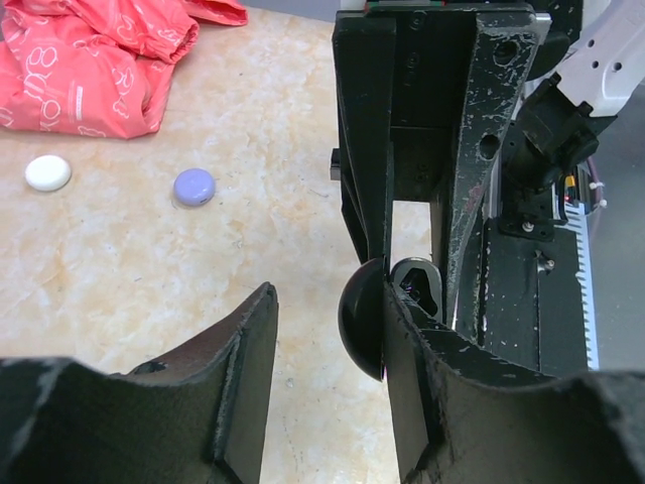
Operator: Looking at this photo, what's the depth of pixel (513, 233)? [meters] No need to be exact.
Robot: Approximately 0.49 meters
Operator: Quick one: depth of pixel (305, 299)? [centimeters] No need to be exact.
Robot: Approximately 44 centimeters
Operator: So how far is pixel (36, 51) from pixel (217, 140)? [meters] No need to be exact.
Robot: Approximately 0.23 meters
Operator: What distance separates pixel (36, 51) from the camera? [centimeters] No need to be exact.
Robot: Approximately 47 centimeters
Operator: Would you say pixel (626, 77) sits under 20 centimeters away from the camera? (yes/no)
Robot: No
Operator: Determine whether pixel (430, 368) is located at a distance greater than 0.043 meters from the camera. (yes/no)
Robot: Yes
